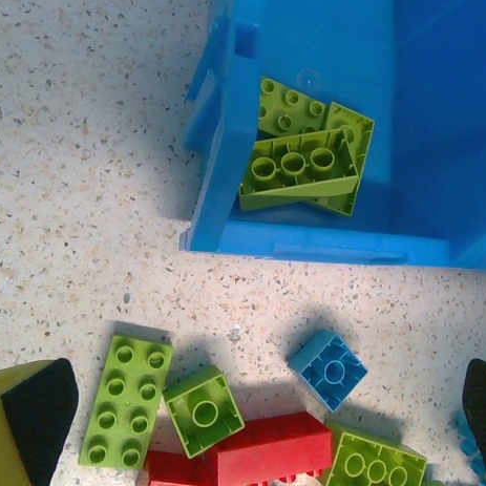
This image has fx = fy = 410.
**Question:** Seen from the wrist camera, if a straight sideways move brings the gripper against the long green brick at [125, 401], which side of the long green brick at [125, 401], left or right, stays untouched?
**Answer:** left

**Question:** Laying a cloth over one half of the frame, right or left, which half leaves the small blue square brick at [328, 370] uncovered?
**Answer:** left

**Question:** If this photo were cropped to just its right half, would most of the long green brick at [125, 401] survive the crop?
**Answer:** no

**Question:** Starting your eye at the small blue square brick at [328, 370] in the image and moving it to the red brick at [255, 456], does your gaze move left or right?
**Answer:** left

